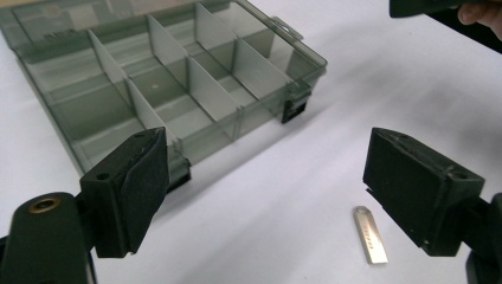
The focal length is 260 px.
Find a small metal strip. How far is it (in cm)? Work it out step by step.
Pixel: (362, 215)
Opposite edges: (360, 206), (378, 263)
Span in pixels = √((378 − 360)² + (263 − 206)²) = 60 px
True span ≈ 3.9 cm
Depth = focal length × true span / span in pixels = 260 × 3.9 / 60 = 16.9 cm
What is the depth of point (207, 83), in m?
0.191
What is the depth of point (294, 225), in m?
0.176
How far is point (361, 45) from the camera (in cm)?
32.4
